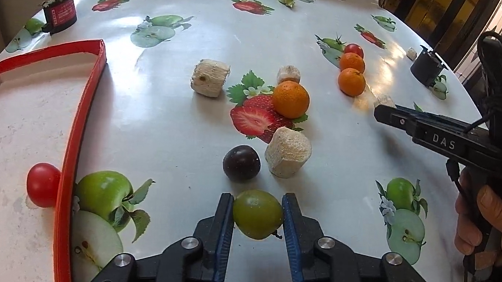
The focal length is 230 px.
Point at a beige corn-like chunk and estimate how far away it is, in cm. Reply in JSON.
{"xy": [287, 151], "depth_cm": 15.6}
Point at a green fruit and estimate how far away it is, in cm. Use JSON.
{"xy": [257, 209], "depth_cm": 10.9}
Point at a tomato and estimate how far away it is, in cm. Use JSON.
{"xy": [351, 48], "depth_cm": 29.4}
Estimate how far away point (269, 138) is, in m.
0.20
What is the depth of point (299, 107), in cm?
20.0
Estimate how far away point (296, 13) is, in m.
0.38
